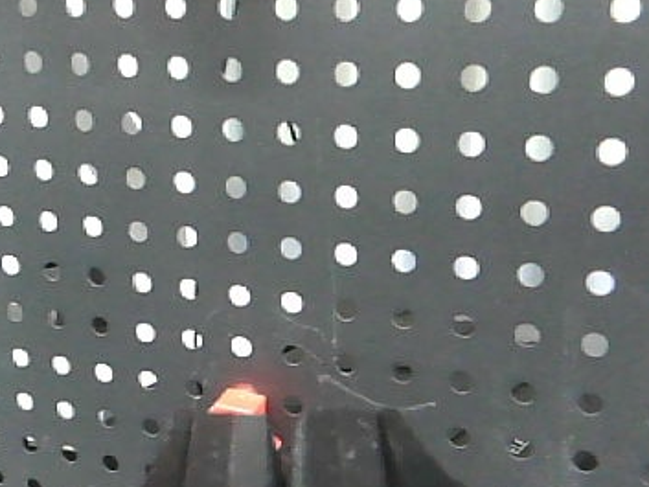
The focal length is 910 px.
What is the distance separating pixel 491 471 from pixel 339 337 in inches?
2.13

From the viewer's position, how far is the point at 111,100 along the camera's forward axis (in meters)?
0.260

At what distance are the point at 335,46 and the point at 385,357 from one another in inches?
3.34

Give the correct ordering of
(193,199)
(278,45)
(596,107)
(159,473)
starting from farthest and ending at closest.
(193,199), (278,45), (596,107), (159,473)

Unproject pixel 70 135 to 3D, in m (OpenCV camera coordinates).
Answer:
(-0.076, -0.032, 0.269)

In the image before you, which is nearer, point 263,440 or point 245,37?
point 263,440

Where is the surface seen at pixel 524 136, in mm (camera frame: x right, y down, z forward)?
(48, -26, 220)

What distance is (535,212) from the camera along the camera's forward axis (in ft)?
0.736

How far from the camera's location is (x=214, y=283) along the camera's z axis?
264mm

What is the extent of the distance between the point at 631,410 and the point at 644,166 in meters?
0.062

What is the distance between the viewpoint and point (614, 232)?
21.9cm

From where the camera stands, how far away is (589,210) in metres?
0.220

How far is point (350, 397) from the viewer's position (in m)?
0.258

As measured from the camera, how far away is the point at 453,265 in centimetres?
23.6

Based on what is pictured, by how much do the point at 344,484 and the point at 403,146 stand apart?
0.487ft

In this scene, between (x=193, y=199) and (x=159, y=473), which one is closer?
(x=159, y=473)

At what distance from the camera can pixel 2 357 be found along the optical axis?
30.5 centimetres

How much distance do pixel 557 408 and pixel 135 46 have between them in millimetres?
150

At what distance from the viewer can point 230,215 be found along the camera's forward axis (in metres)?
0.256

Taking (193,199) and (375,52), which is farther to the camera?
(193,199)

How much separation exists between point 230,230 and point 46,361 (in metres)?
0.087

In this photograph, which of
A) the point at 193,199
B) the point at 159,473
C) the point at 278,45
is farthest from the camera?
the point at 193,199

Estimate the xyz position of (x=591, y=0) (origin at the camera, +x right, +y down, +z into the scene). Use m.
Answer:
(0.059, -0.054, 0.207)
